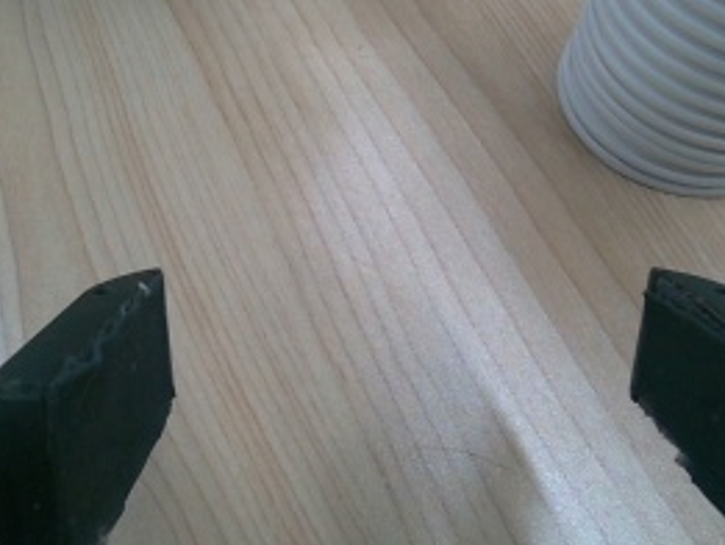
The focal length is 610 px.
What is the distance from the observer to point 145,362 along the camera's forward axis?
8.6cm

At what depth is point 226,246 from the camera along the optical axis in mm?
161

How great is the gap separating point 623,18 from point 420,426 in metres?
0.108

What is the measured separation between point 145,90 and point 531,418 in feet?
0.477

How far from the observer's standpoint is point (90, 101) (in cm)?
18.2

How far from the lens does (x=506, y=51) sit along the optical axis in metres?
0.190

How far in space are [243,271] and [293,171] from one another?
0.033m

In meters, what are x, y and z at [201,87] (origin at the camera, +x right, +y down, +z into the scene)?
(-0.050, -0.057, 0.184)

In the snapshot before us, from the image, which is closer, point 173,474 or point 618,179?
point 173,474

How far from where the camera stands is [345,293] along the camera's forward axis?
15.5 cm

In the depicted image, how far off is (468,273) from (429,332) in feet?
0.064

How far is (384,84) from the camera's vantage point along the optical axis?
184 millimetres

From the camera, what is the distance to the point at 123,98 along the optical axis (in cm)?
18.2

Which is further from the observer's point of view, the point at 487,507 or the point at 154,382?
the point at 487,507

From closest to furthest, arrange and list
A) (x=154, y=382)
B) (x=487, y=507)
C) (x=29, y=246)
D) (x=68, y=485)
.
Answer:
(x=68, y=485)
(x=154, y=382)
(x=487, y=507)
(x=29, y=246)

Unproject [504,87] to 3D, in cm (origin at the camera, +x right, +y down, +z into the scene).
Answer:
(4.3, -5.6, 18.4)

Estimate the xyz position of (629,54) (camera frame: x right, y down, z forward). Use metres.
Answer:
(0.064, -0.053, 0.146)

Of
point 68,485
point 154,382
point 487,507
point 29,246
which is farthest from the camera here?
point 29,246

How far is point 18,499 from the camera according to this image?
6.3cm

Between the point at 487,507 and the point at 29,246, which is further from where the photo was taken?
the point at 29,246

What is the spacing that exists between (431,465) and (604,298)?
0.061m

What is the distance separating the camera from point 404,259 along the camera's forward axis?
159 mm

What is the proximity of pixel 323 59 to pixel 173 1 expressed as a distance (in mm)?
58
